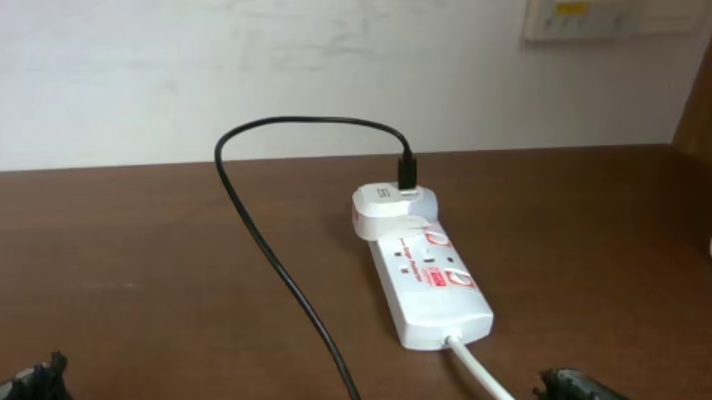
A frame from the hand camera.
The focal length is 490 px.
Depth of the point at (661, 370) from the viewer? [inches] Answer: Its depth is about 13 in.
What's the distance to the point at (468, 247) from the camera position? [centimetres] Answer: The point at (468, 247) sits about 46 cm away.
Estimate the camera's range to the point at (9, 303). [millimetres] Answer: 355 mm.
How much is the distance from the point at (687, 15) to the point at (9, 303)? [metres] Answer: approx 0.77 m
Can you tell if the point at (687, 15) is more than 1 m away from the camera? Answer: no
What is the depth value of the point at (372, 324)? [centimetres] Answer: 36 cm from the camera.
